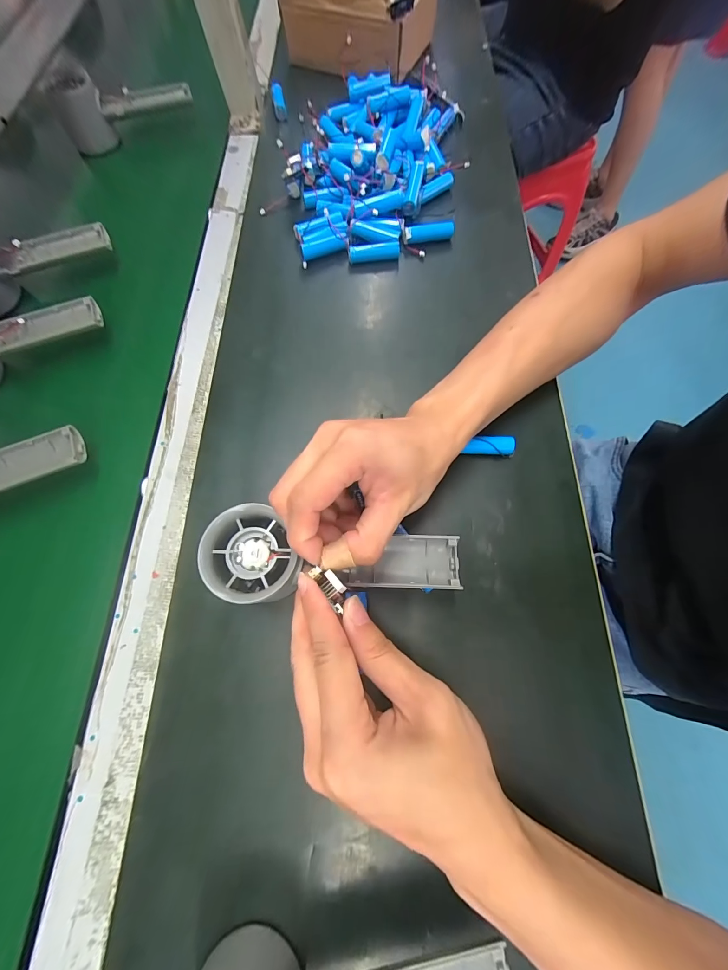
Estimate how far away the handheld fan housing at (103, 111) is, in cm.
42.1
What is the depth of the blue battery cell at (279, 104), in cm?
42.9
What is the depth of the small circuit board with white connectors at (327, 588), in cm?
18.6
